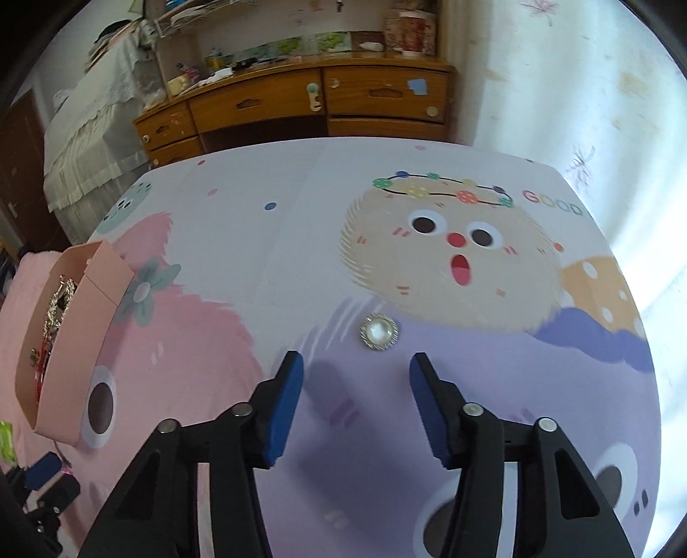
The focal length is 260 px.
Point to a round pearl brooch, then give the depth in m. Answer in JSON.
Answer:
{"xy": [378, 332], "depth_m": 0.138}

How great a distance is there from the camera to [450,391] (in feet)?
0.28

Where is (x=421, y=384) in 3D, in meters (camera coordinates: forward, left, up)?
(0.100, -0.027, -0.036)

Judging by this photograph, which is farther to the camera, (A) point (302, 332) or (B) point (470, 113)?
(B) point (470, 113)

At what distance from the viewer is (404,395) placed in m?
0.12

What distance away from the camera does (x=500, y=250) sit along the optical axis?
172 mm

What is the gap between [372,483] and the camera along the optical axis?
9.9 centimetres

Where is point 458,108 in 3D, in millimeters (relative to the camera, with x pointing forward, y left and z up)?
(498, -258, 467)

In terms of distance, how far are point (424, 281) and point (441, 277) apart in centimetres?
1.2

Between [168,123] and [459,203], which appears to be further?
[168,123]

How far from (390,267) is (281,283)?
0.230ft

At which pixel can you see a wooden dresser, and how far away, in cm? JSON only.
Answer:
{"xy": [301, 102], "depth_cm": 60.5}

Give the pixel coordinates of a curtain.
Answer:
(580, 85)

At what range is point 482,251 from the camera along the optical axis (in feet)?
0.56

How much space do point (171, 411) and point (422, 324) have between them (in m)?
0.16

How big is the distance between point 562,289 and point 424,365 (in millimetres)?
136

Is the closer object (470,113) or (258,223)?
(258,223)

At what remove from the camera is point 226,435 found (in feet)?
0.20

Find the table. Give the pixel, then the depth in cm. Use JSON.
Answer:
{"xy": [301, 206], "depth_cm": 20.8}

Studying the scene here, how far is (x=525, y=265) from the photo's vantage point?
164 mm

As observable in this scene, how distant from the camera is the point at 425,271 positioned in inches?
6.46
